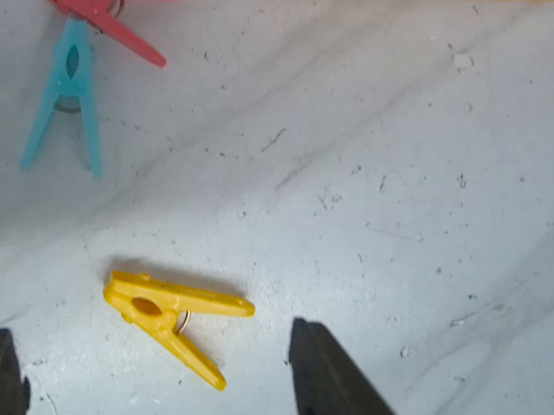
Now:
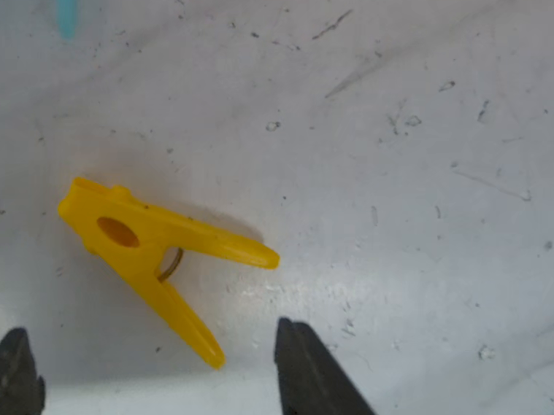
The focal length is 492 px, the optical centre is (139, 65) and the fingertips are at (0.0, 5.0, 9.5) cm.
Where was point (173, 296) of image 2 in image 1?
[186, 344]
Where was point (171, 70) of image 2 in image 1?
[169, 186]
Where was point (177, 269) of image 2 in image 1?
[186, 324]
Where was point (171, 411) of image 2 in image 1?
out of view
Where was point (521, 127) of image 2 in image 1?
[409, 191]
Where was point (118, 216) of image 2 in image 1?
[144, 295]
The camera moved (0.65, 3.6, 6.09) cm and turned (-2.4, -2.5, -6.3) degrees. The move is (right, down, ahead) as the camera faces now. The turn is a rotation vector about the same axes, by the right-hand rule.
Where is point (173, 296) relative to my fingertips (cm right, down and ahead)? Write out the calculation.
Match in image 1: (186, 344)
Lens distortion: small, but non-square pixels can throw off triangulation
Estimated depth ≈ 12.3 cm
Right of the camera ≈ 0.8 cm
Down from the camera ≈ 5.4 cm
From the fingertips = (right, down, depth) − fingertips = (0.8, 5.4, 12.3) − (0.0, 5.0, 9.5) = (0.8, 0.4, 2.8) cm
Is that point where the fingertips would close? no
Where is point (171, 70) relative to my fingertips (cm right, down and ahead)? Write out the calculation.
Match in image 1: (169, 186)
Lens distortion: small, but non-square pixels can throw off triangulation
Estimated depth ≈ 12.9 cm
Right of the camera = (x − centre x) × depth / focal length = (171 − 139) × 12.9 / 492 = 0.8 cm
Down from the camera = (y − centre y) × depth / focal length = (70 − 65) × 12.9 / 492 = 0.1 cm
From the fingertips = (right, down, depth) − fingertips = (0.8, 0.1, 12.9) − (0.0, 5.0, 9.5) = (0.8, -4.9, 3.4) cm
Is that point where the fingertips would close? no
